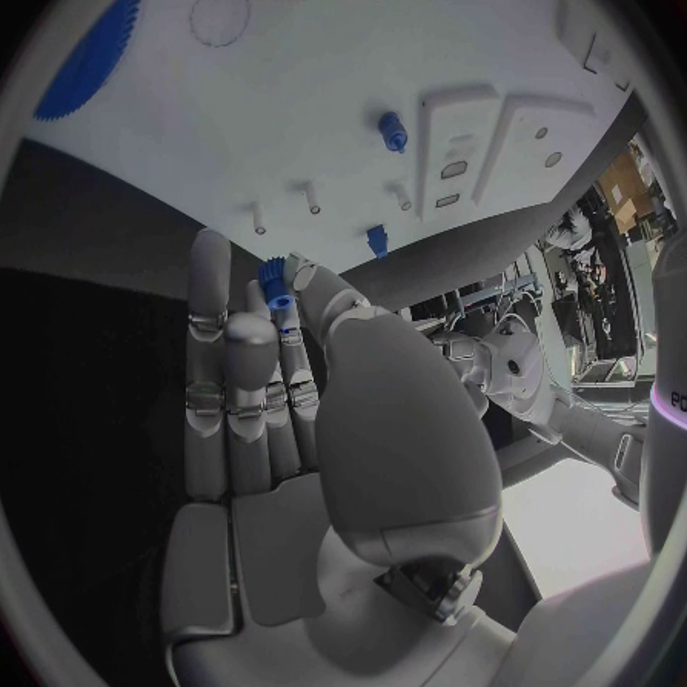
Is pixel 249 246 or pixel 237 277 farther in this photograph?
pixel 237 277

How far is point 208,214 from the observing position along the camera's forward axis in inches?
4.52

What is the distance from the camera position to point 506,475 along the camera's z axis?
1.941m

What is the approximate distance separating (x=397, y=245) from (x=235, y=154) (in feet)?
0.684

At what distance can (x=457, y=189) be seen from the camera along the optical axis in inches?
6.14

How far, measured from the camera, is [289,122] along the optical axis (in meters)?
0.083

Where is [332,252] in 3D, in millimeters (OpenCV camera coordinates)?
(-12, -83, 229)

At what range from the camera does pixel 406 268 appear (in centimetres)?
33.9

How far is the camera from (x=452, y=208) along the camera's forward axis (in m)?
0.185

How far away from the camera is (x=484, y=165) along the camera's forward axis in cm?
13.2

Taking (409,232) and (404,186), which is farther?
(409,232)

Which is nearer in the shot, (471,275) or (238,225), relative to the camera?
(238,225)

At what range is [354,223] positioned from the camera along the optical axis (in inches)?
7.43

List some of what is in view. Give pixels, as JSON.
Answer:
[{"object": "blue gear", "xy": [89, 51]}]

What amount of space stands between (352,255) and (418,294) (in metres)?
0.325

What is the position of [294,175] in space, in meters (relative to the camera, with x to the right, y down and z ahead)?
(-0.032, -0.089, 0.118)

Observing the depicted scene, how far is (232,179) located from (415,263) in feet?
0.971

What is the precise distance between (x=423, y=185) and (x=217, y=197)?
15.8 centimetres
